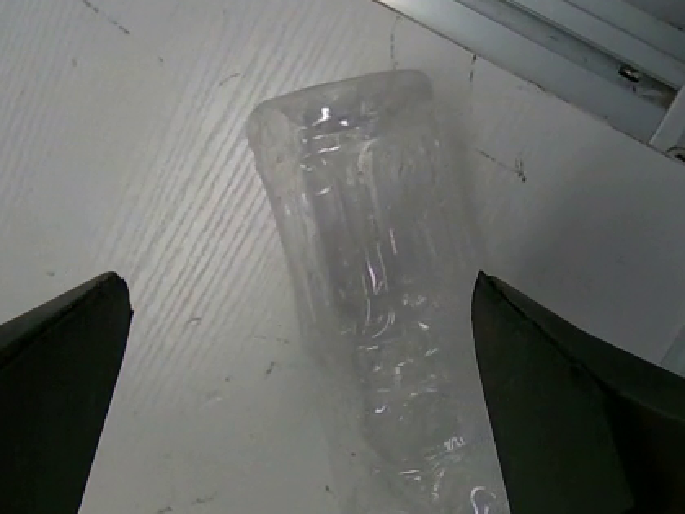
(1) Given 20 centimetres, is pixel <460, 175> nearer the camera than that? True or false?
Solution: false
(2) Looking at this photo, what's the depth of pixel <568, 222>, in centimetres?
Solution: 24.3 centimetres
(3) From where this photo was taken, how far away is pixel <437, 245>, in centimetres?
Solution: 24.9 centimetres
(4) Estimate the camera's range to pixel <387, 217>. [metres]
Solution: 0.249 metres
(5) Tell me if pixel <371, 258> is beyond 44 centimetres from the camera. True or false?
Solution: false
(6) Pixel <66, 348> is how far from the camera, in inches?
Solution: 4.5 inches
